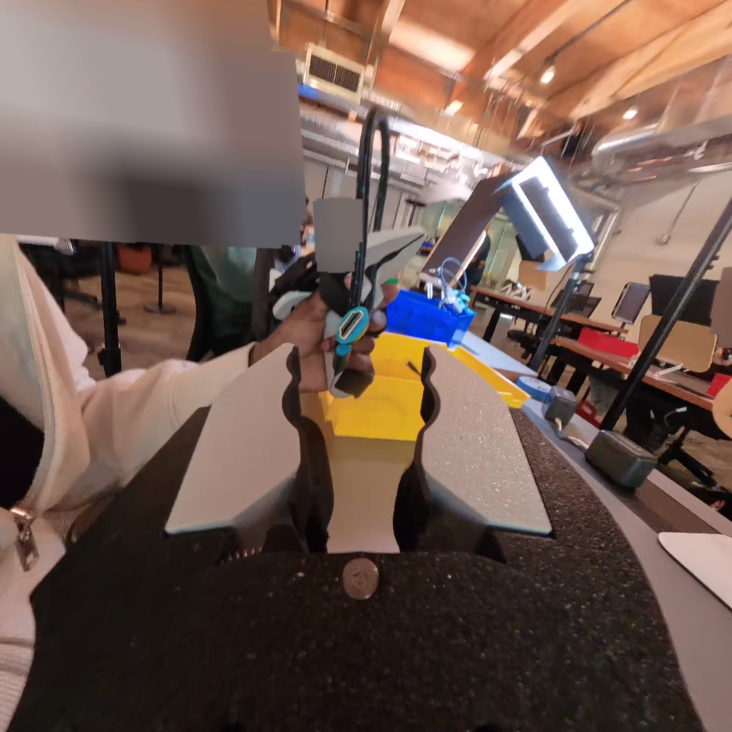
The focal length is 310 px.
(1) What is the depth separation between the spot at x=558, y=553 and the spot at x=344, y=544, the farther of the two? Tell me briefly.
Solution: I'd say 0.21 m.
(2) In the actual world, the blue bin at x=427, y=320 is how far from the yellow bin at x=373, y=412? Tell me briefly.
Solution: That's roughly 0.52 m.
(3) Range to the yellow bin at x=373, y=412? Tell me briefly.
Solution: It's roughly 0.41 m from the lens.
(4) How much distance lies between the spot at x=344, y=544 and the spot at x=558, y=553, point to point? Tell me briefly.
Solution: Roughly 0.25 m.
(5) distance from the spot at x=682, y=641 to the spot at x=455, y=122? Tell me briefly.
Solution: Around 5.41 m, point to point.
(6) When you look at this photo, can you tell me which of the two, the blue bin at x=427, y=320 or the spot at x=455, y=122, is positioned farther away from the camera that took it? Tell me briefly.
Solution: Looks like the spot at x=455, y=122.
